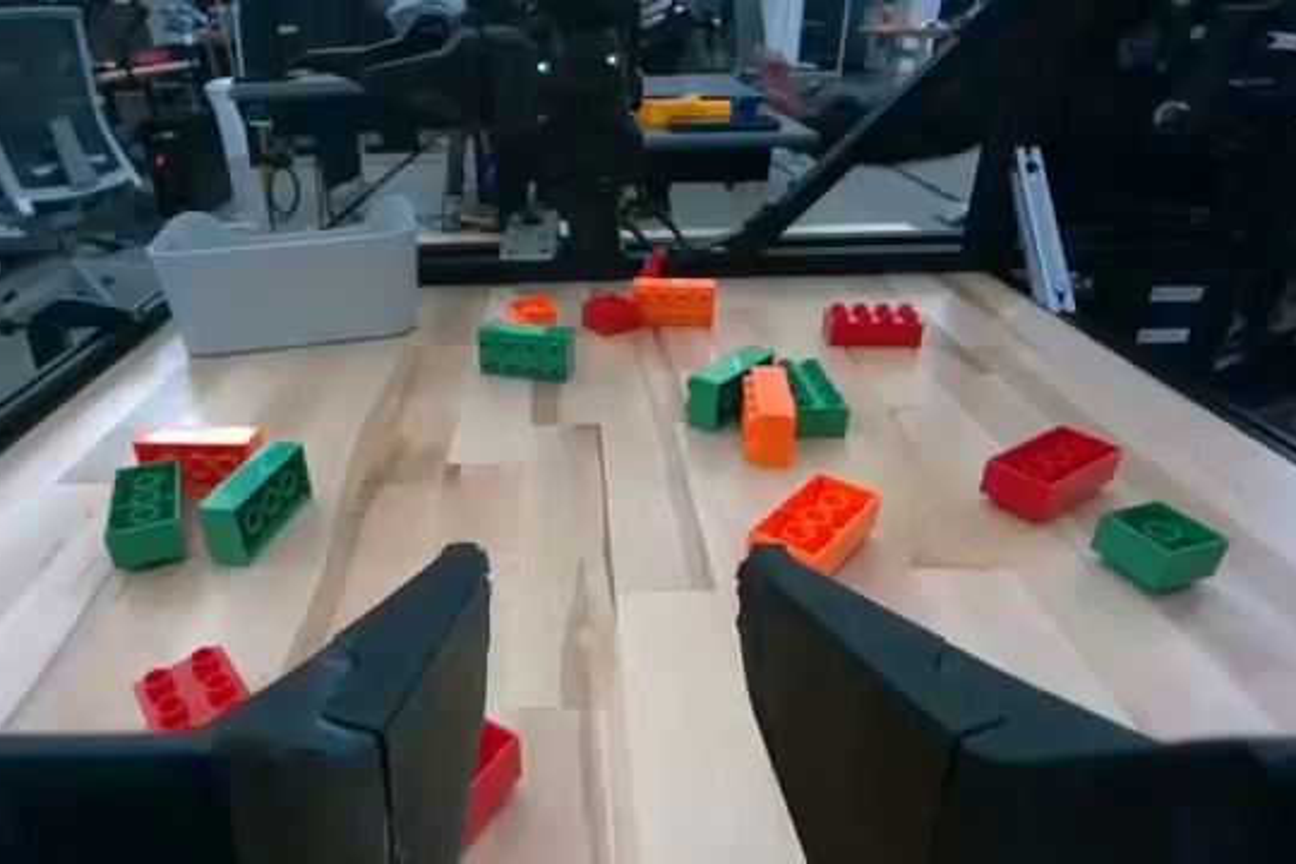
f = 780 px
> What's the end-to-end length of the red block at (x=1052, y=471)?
66 mm.
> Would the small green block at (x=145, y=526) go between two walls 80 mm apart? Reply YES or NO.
YES.
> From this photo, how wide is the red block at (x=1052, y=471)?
38 mm.
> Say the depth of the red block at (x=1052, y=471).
365 mm.
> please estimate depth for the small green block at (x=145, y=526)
351 mm.
